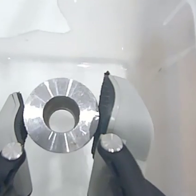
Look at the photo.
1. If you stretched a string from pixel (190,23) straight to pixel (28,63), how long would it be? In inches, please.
Roughly 5.5 inches.
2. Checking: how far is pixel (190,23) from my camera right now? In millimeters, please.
That's 127 millimeters.
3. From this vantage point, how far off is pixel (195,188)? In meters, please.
That's 0.115 meters.
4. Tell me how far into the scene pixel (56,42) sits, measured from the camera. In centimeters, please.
Close to 17.8 centimeters.
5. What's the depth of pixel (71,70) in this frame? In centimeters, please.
Looks like 20.7 centimeters.
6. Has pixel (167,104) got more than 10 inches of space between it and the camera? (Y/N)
N
